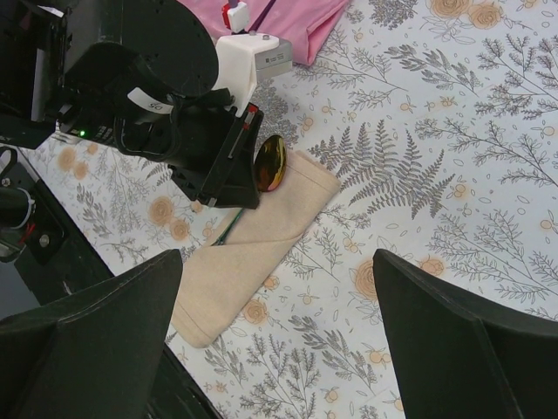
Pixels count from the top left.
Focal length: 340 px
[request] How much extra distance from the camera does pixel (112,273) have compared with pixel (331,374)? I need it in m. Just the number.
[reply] 0.124
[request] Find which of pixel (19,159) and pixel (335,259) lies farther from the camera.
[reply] pixel (19,159)
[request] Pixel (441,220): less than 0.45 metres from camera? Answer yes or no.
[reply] Yes.
